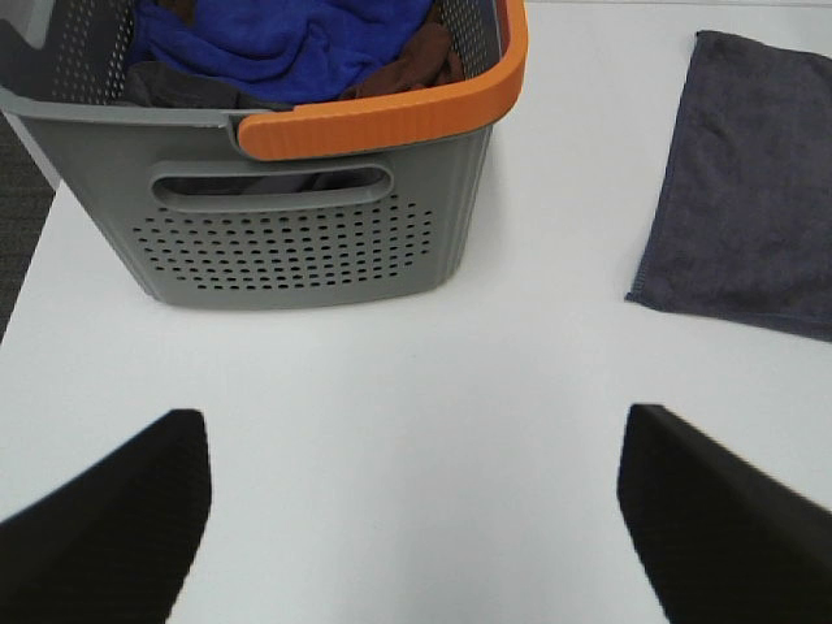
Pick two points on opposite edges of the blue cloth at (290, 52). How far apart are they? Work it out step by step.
Physical size ≈ 20.3 cm
Edges: (129, 52), (398, 52)
Apparent size = 398 − 129 = 269 px
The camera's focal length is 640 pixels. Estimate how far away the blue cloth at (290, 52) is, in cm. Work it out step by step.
Depth = focal length × physical size ÷ apparent size = 640 × 20.3 ÷ 269 = 48.3 cm
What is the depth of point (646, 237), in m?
0.494
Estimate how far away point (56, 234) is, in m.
0.478
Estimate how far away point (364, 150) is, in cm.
29.9
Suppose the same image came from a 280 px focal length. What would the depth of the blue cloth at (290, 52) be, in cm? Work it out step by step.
Depth = focal length × physical size ÷ apparent size = 280 × 20.3 ÷ 269 = 21.1 cm
